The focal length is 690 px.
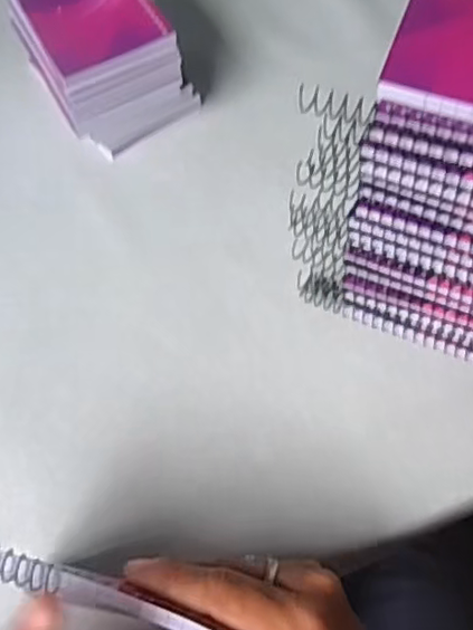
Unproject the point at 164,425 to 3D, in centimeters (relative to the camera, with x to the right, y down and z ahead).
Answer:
(-4.1, 6.1, 41.7)

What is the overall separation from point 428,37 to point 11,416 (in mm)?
312

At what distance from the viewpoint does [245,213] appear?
472 millimetres

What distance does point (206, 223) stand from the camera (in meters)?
0.47

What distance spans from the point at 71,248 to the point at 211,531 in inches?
7.98

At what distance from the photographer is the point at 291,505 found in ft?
1.29

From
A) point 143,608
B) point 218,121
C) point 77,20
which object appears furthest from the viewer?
point 218,121

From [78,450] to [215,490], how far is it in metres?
0.08

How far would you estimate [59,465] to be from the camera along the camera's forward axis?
16.18 inches

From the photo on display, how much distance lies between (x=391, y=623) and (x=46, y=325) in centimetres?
32.0

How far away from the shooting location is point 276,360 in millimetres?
428

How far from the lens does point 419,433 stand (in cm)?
40.2

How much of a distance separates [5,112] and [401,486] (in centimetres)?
38.9

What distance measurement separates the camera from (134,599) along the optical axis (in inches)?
12.01

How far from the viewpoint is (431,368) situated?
0.41 metres

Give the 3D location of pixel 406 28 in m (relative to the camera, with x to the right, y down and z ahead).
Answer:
(0.073, -0.123, 0.279)

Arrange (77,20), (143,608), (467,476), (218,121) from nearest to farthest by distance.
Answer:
(143,608) → (467,476) → (77,20) → (218,121)

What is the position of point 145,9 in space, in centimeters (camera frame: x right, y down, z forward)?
(-6.2, -20.6, 44.3)

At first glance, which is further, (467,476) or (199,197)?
(199,197)

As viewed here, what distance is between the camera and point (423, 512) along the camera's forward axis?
1.261 ft

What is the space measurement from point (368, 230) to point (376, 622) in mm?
317

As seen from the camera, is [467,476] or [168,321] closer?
[467,476]

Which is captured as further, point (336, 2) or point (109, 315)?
point (336, 2)
